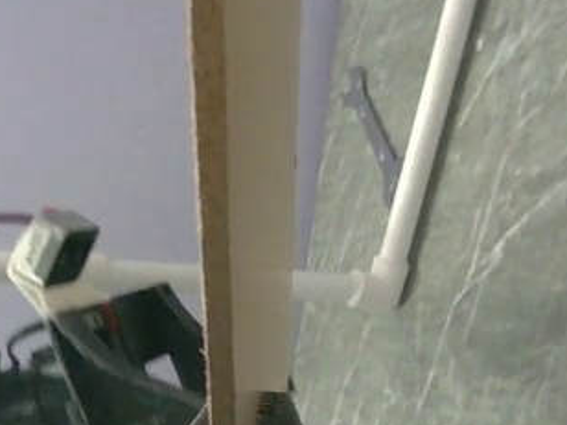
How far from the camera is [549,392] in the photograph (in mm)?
523

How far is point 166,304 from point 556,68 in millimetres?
318

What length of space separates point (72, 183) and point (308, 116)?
0.30 m

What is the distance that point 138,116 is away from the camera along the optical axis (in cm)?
93.5

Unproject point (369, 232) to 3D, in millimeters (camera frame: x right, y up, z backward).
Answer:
(87, -22, -821)

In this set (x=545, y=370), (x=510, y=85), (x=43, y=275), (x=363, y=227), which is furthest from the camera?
(x=363, y=227)

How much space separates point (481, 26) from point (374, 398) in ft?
1.14

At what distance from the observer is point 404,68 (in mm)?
803

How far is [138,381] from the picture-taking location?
0.43 metres

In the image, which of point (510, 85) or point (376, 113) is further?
point (376, 113)

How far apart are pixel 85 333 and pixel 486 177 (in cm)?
34.6

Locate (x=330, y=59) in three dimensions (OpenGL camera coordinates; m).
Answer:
(0.057, 0.184, -1.004)

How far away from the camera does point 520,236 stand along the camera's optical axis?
0.58 metres

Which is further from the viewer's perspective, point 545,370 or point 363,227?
point 363,227

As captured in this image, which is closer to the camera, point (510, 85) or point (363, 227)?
point (510, 85)

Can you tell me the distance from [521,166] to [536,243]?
0.06 m

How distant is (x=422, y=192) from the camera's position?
709 mm

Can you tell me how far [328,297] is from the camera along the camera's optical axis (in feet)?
2.32

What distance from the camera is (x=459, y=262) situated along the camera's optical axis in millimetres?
655

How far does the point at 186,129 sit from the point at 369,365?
0.36m

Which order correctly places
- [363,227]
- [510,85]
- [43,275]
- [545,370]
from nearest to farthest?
1. [43,275]
2. [545,370]
3. [510,85]
4. [363,227]

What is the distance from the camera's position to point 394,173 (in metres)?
0.78

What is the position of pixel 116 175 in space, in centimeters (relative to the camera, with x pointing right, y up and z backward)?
(-19.2, 4.0, -92.8)
